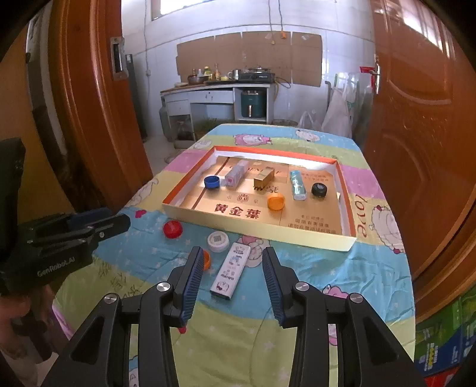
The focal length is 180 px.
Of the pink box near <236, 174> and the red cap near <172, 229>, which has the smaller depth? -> red cap
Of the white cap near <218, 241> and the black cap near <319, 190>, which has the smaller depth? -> white cap
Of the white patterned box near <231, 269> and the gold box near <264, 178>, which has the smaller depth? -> white patterned box
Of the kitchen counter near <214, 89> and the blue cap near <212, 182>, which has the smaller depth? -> blue cap
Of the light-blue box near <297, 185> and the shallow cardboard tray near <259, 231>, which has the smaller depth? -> shallow cardboard tray
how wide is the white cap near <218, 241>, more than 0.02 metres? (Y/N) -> Y.
